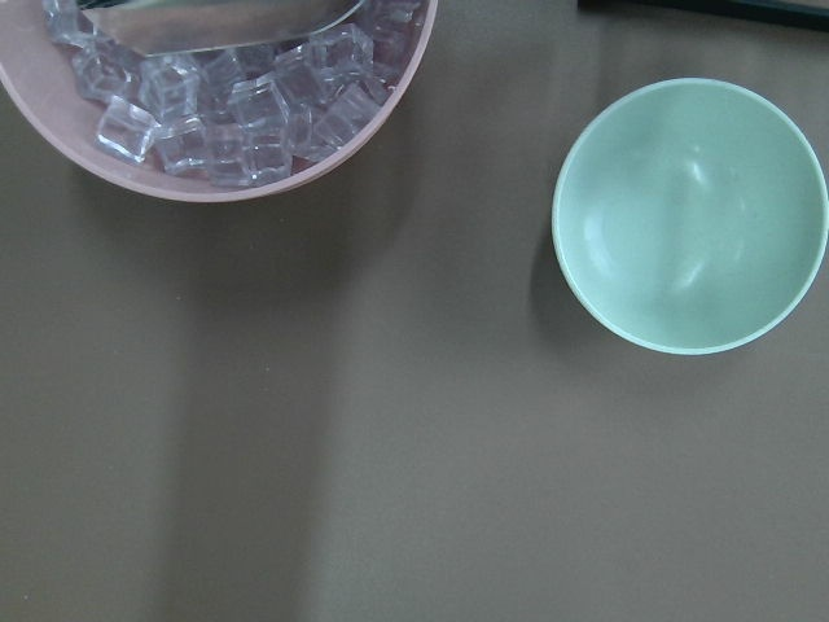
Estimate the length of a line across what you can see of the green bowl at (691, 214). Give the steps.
Real size ≈ 13.7 cm
Edges: (690, 78), (690, 354)
Size in the image = 354 - 78 = 276 px
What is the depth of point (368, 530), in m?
0.36
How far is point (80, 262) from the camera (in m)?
0.35
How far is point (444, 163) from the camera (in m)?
0.35
